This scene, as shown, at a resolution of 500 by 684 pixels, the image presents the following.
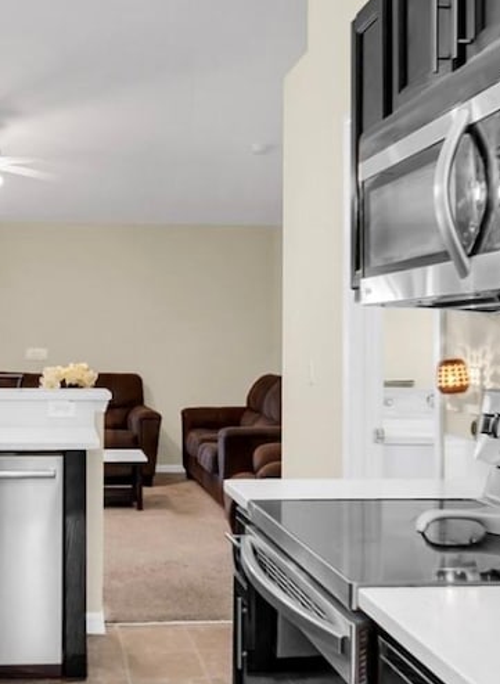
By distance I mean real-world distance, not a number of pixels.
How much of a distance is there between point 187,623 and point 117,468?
9.93 feet

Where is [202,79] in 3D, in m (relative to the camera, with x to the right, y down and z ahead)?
(-0.28, -1.53, 5.52)

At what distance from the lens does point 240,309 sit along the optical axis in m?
9.32

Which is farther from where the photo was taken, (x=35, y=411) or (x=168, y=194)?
(x=168, y=194)

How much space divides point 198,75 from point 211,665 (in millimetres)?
3378

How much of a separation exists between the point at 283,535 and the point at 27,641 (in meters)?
2.01

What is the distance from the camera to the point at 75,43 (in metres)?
4.89

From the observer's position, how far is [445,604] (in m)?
1.20

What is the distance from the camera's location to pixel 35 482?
3.30 m

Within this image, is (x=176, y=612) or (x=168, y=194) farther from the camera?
(x=168, y=194)

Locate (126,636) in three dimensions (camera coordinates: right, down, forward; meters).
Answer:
(-0.52, 1.24, 3.87)

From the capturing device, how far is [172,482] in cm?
842

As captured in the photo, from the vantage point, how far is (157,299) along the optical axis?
9157 millimetres

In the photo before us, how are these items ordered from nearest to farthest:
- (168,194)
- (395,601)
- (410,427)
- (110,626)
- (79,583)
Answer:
(395,601)
(410,427)
(79,583)
(110,626)
(168,194)

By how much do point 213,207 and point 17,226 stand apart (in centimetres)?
195

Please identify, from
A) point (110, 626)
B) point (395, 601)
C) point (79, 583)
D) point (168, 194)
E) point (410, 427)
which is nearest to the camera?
point (395, 601)

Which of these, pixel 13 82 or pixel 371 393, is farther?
pixel 13 82

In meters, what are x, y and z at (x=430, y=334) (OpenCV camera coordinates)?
(0.47, -0.02, 2.49)

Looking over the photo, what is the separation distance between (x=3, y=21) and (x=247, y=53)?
132cm

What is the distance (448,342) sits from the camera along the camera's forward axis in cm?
228

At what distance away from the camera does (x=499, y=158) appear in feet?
4.68

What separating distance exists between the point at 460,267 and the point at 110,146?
5.53 meters

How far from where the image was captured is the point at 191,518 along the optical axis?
6612mm
